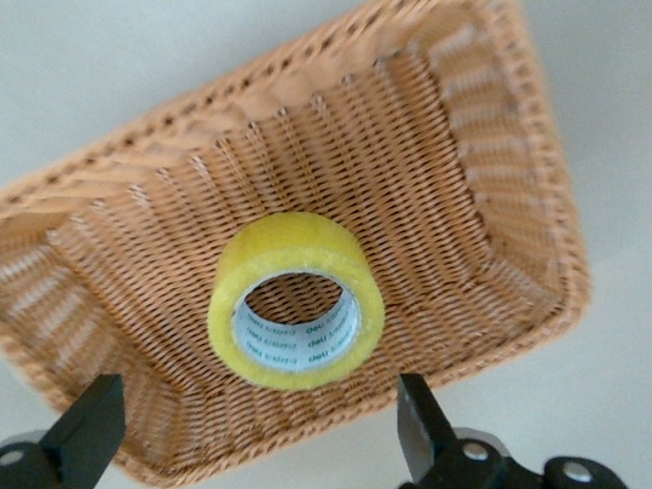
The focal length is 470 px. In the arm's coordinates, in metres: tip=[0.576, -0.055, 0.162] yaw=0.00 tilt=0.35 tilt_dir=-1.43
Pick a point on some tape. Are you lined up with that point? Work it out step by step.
Tape: at (286, 257)
Spot straight below the gripper: (262, 200)
Error right in the picture ~ 0.013 m
Error up in the picture ~ -0.017 m
Picture right, in the arm's axes = (cos(yaw), sin(yaw)) = (cos(0.00), sin(0.00)) = (1.000, 0.000)
Picture up, in the arm's axes = (-sin(yaw), cos(yaw)) = (0.000, 1.000)
Move = error right * picture right + error up * picture up = 0.013 * (1.000, 0.000) + (-0.017) * (0.000, 1.000) = (0.013, -0.017) m
Target = tip + move = (0.576, -0.055) + (0.013, -0.017) = (0.589, -0.072) m
Distance to move = sqrt(0.013**2 + (-0.017)**2) = 0.021 m
Lined up (within 0.02 m)? 0.021 >= 0.02, so no
